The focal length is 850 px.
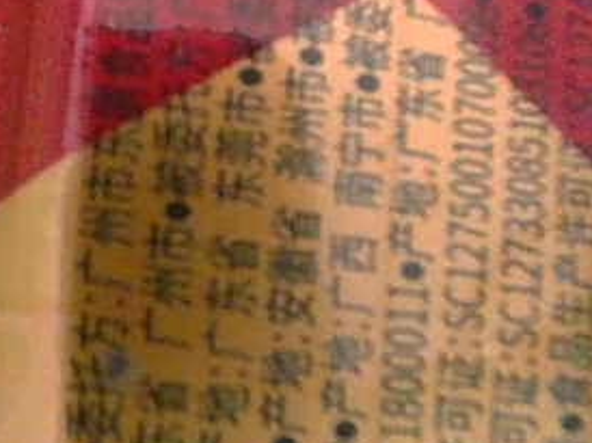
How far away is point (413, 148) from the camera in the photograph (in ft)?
0.171

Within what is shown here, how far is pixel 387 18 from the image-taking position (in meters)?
0.051

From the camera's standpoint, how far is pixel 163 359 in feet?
0.157

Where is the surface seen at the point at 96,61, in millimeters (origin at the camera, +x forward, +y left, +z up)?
(46, 11, 9)

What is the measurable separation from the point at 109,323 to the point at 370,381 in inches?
0.61

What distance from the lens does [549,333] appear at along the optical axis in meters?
0.055

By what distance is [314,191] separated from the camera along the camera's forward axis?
0.165 ft

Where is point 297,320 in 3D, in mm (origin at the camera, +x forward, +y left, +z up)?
(50, 0, -6)

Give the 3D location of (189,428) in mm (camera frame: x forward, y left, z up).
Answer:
(48, 6, -11)

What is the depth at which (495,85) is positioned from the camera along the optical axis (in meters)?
0.053

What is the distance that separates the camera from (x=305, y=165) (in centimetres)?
5.0

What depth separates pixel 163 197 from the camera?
4.7 centimetres

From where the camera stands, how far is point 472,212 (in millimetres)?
53
